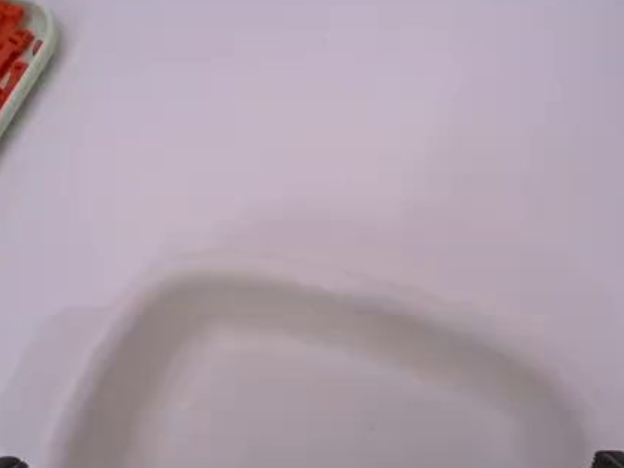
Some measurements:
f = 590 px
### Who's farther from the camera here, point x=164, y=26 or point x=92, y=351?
point x=164, y=26

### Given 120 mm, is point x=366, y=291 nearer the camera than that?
no

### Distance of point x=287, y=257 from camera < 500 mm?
yes

